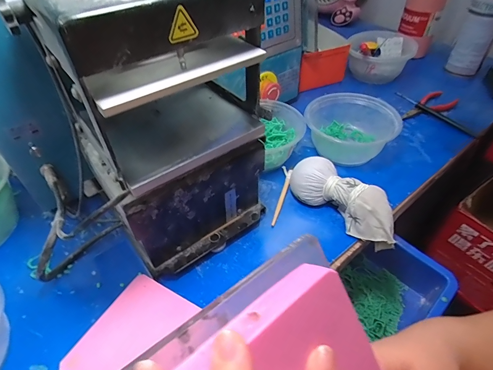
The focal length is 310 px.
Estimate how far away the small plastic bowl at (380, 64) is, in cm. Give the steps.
Opposite edges: (349, 52), (416, 52)
Real size ≈ 14.1 cm
Size in pixels = 416 - 349 = 67 px
Distance from the camera = focal length × real size / size in pixels = 310 × 14.1 / 67 = 65.2 cm
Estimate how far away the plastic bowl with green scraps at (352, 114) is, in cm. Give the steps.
Opposite edges: (306, 123), (403, 123)
Real size ≈ 14.9 cm
Size in pixels = 403 - 306 = 97 px
Distance from the camera = focal length × real size / size in pixels = 310 × 14.9 / 97 = 47.6 cm
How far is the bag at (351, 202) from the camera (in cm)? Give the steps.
Opposite edges: (292, 169), (394, 230)
Real size ≈ 15.1 cm
Size in pixels = √((394 - 292)² + (230 - 169)²) = 119 px
Distance from the camera = focal length × real size / size in pixels = 310 × 15.1 / 119 = 39.3 cm
